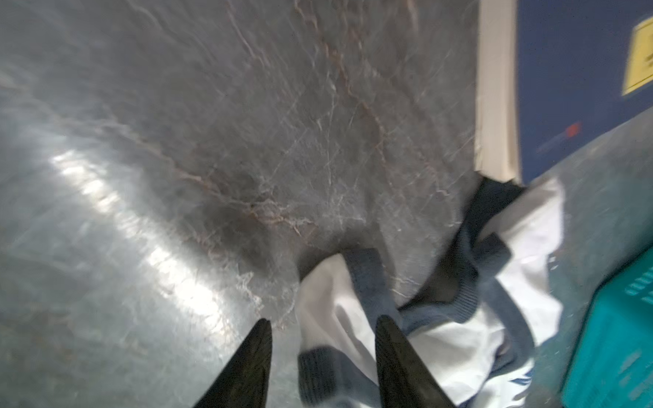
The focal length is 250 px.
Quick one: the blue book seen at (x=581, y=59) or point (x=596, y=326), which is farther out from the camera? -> point (x=596, y=326)
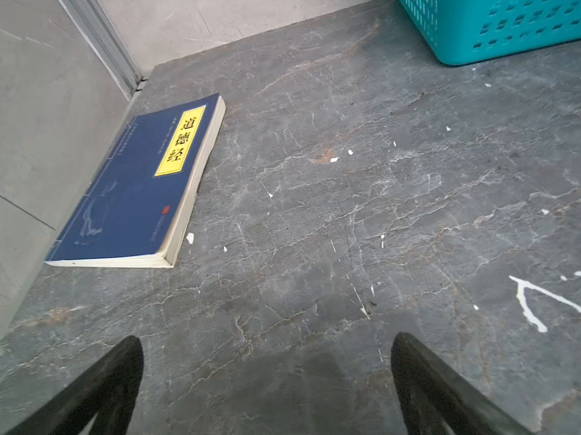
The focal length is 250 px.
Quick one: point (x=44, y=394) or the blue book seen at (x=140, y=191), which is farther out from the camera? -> the blue book seen at (x=140, y=191)
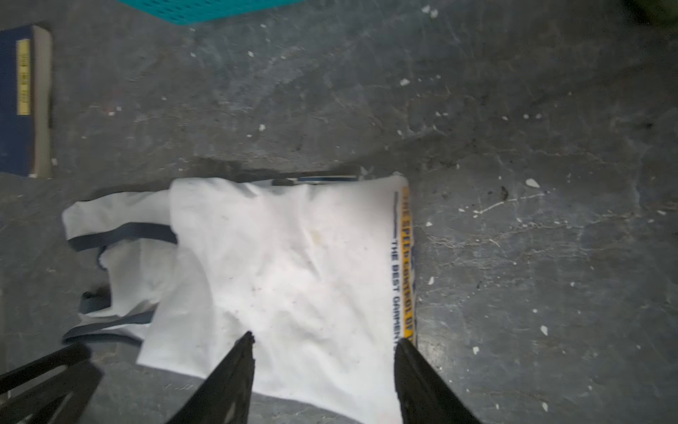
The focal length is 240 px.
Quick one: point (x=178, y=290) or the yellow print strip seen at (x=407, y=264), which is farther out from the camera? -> point (x=178, y=290)
